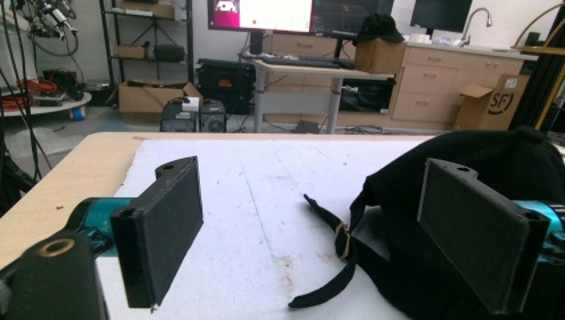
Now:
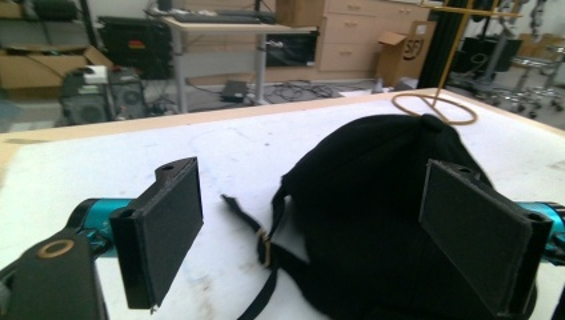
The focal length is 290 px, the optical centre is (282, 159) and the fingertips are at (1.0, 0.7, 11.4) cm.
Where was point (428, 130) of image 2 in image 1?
[525, 140]
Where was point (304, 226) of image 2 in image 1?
[385, 225]
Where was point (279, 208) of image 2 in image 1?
[358, 212]
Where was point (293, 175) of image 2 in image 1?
[377, 176]
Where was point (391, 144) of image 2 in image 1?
[482, 152]
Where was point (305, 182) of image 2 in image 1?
[391, 179]
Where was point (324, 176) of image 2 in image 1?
[409, 178]
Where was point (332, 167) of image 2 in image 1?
[417, 170]
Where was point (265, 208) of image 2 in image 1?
[343, 213]
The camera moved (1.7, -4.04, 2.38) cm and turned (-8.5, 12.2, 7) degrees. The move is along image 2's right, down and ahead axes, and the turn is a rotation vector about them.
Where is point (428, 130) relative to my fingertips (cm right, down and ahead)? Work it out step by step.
Same point in image 1: (525, 140)
Lens distortion: small
Without the rotation = (525, 140) rotated by (8.5, -12.2, -7) degrees = (433, 79)
Parallax in y = 79 − 130 = -51 px
Pixels from centre = 79 − 159 = -80 px
Depth = (focal length × move down − pixels from centre × move ahead) / parallax = (290 × (-4.04) − (-80) × 2.38) / (-51) = (-1171.6 − (-190.4)) / (-51) = -981.2 / (-51) = 19.2 cm
Right of the camera = (x − centre x) × depth / focal length = (428 − 282) × 19.2 / 290 = 9.7 cm
Down from the camera = (y − centre y) × depth / focal length = (130 − 159) × 19.2 / 290 = -1.9 cm
Offset = (right, down, depth) − fingertips = (9.7, -1.9, 19.2) − (1.0, 0.7, 11.4) = (8.7, -2.6, 7.8) cm
If I closed now, would that point be between the fingertips? no
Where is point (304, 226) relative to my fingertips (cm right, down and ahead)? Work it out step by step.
Same point in image 1: (385, 225)
Lens distortion: small
Without the rotation = (385, 225) rotated by (8.5, -12.2, -7) degrees = (322, 170)
Parallax in y = 170 − 226 = -56 px
Pixels from centre = 170 − 159 = 11 px
Depth = (focal length × move down − pixels from centre × move ahead) / parallax = (290 × (-4.04) − 11 × 2.38) / (-56) = (-1171.6 − 26.18) / (-56) = -1197.78 / (-56) = 21.4 cm
Right of the camera = (x − centre x) × depth / focal length = (304 − 282) × 21.4 / 290 = 1.6 cm
Down from the camera = (y − centre y) × depth / focal length = (226 − 159) × 21.4 / 290 = 4.9 cm
Offset = (right, down, depth) − fingertips = (1.6, 4.9, 21.4) − (1.0, 0.7, 11.4) = (0.6, 4.2, 10.0) cm
If I closed now, would that point be between the fingertips? no
